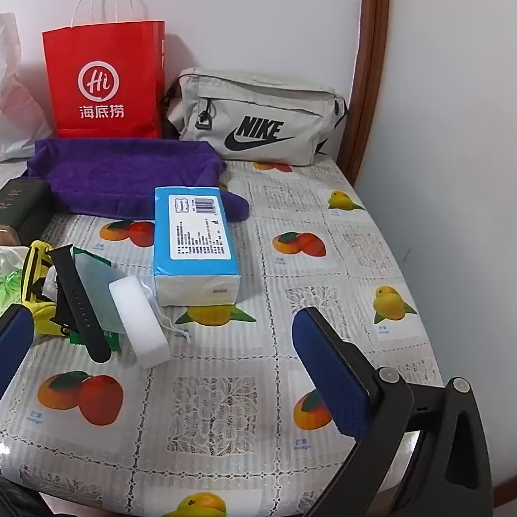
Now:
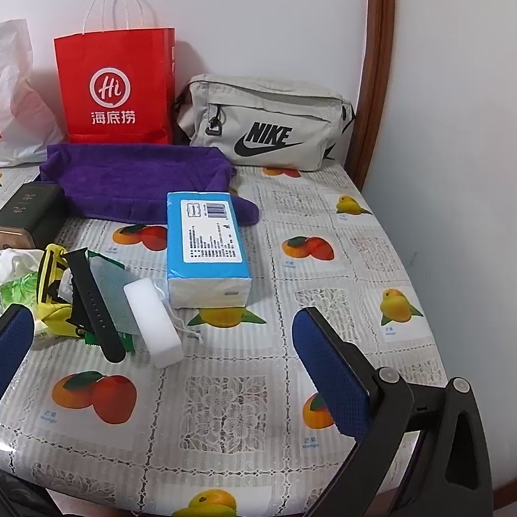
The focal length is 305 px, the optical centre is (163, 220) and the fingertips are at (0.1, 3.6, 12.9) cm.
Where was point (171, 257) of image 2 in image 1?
[158, 253]
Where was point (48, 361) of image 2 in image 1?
[33, 360]
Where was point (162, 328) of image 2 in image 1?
[148, 327]
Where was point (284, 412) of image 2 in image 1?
[275, 413]
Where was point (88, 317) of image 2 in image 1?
[73, 315]
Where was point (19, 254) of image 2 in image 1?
[4, 251]
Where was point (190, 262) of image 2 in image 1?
[177, 259]
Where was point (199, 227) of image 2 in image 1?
[187, 223]
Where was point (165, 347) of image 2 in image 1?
[151, 347]
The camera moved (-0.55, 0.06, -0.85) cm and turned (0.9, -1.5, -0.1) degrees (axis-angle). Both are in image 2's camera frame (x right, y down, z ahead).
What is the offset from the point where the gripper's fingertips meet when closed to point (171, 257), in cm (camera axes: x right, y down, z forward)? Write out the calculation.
Match in image 1: (158, 253)
Lens distortion: small
With the camera's turn undone = (158, 253) rotated by (-0.9, 1.5, 0.1) degrees = (166, 258)
Parallax in x = 166 - 171 = -5 px, too small to triangulate
Depth by eye: about 32.9 cm
Right of the camera = (x - centre x) * depth / focal length = (171 - 163) * 32.9 / 305 = 0.9 cm
Down from the camera = (y - centre y) * depth / focal length = (257 - 220) * 32.9 / 305 = 4.0 cm
From the fingertips = (right, down, depth) - fingertips = (0.9, 4.0, 32.9) - (0.1, 3.6, 12.9) = (0.8, 0.4, 20.0) cm
Is that point where the fingertips would close? no
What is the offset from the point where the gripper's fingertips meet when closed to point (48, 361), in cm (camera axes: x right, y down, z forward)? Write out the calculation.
Match in image 1: (33, 360)
Lens distortion: too large to triangulate
Depth by eye: about 28.2 cm
Right of the camera: about -12.3 cm
Down from the camera: about 15.0 cm
From the fingertips = (right, down, depth) - fingertips = (-12.3, 15.0, 28.2) - (0.1, 3.6, 12.9) = (-12.4, 11.4, 15.3) cm
Is that point where the fingertips would close? no
